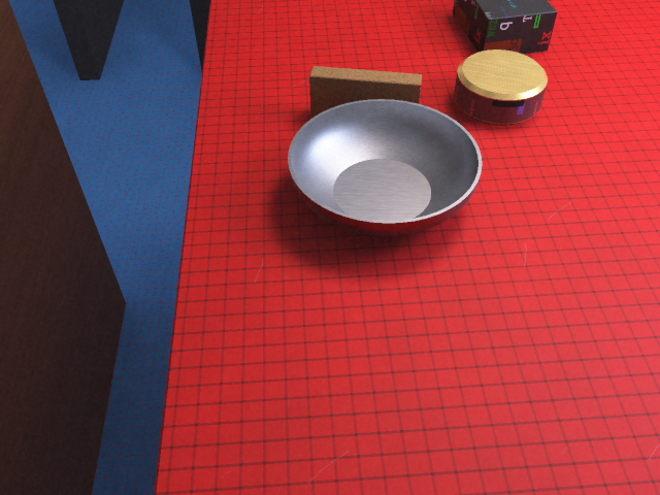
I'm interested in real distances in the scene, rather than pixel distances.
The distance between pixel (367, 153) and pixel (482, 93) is 0.122 m.
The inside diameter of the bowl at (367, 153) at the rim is 0.151 m.
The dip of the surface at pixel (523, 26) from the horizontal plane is 90°.
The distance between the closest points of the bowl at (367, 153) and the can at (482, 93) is 0.058 m.
